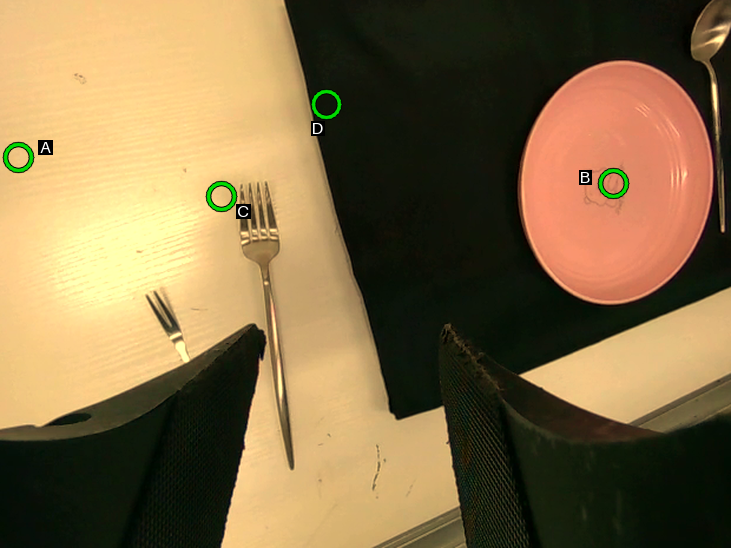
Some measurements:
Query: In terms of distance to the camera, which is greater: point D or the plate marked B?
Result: The plate marked B
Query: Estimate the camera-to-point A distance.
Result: 28.8cm
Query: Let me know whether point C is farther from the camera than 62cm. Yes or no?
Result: No
